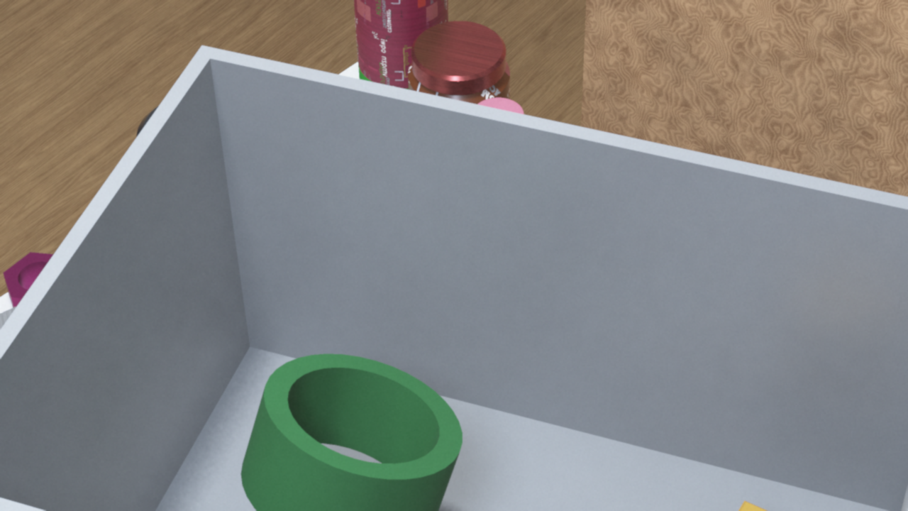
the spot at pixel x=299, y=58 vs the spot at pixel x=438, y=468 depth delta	1.66 m.
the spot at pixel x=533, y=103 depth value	2.47 m.
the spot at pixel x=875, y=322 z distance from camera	0.92 m.
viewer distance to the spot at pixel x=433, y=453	0.89 m.
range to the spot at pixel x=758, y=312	0.94 m.
